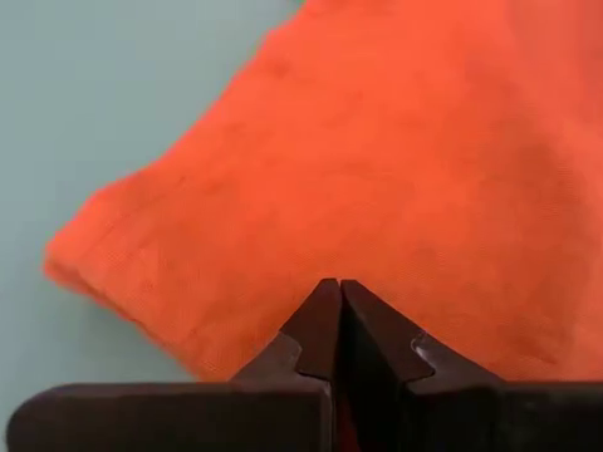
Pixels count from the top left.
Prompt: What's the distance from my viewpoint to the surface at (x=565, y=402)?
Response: 35 millimetres

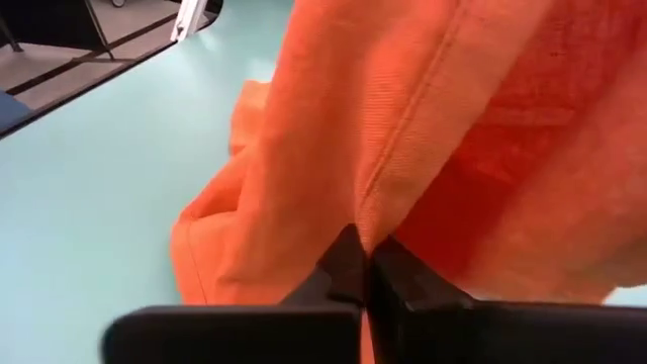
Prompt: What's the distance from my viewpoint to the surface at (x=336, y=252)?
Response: 82 millimetres

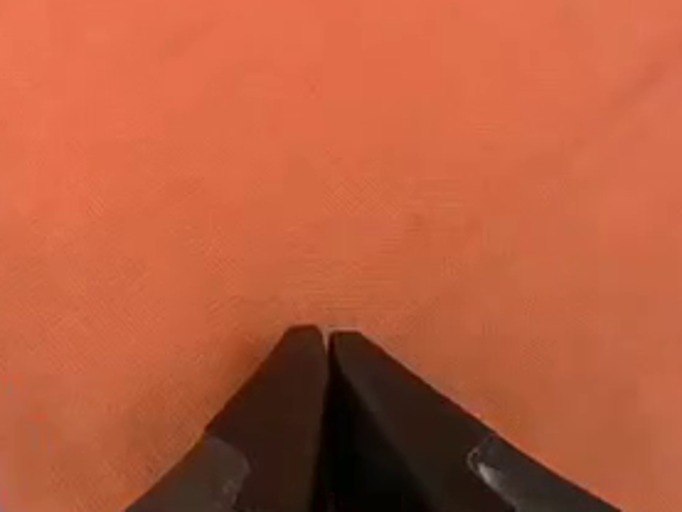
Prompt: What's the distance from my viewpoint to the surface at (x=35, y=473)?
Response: 108 millimetres

